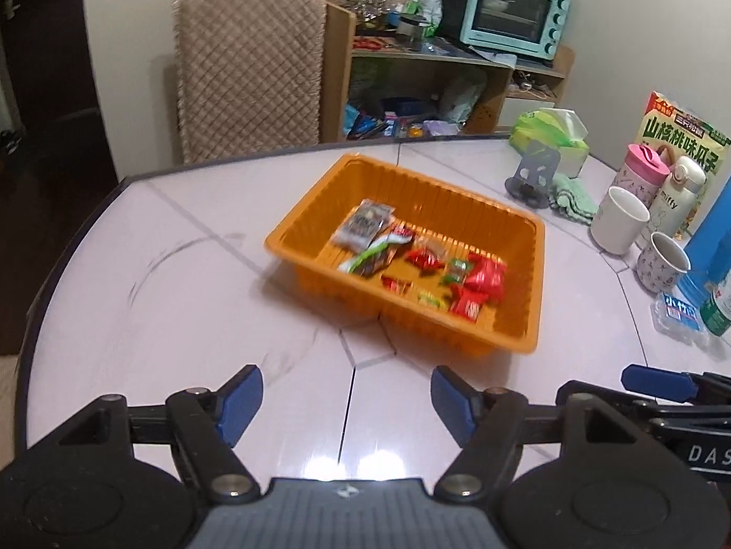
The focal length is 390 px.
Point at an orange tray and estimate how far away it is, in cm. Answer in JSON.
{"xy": [466, 220], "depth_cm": 47.9}
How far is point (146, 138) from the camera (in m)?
1.245
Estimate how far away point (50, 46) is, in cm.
172.0
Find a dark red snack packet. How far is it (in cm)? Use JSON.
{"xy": [469, 303], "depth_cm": 39.2}
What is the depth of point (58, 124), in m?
2.129
